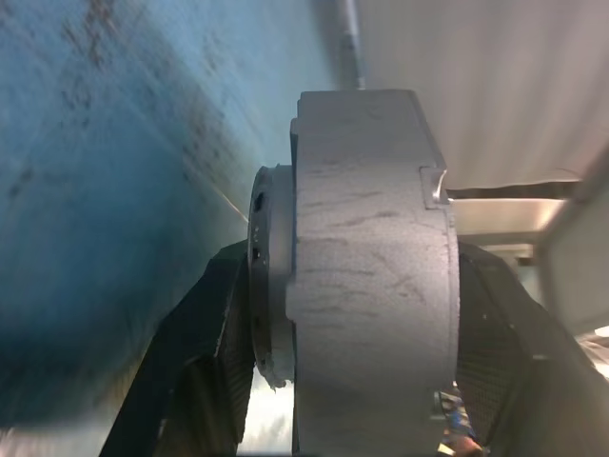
What's the straight distance from the point at 496,84 over to the point at 86,245?
A. 29 centimeters
B. 73 centimeters
C. 46 centimeters
B
Camera-wise, the point at 174,101 or the point at 257,303, which is closer?
A. the point at 257,303
B. the point at 174,101
A
What's the as-the-crow-flies distance from the point at 174,101 to the point at 257,303?
A. 14 centimeters
B. 7 centimeters
C. 50 centimeters
D. 26 centimeters
B
If you stretched a string from the point at 3,231 straight to the point at 520,187, how long would it be?
A. 760 centimeters
B. 198 centimeters
C. 388 centimeters
D. 101 centimeters
D
In this picture, how far from the camera is the point at 593,88?
A. 59 centimeters
B. 39 centimeters
C. 26 centimeters
D. 17 centimeters
A
How far is the point at 496,84 from me, looking through this camera?
A. 134 centimeters
B. 65 centimeters
B
For this image, determine the depth of the point at 3,231.
A. 6 centimeters
B. 11 centimeters
A
